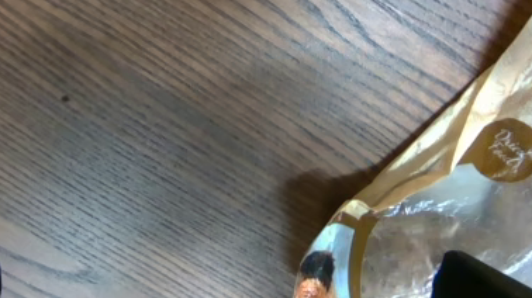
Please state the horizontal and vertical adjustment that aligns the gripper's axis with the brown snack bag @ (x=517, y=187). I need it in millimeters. right 109 millimeters, down 23 millimeters
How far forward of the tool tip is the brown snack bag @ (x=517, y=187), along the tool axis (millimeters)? about 61 millimeters
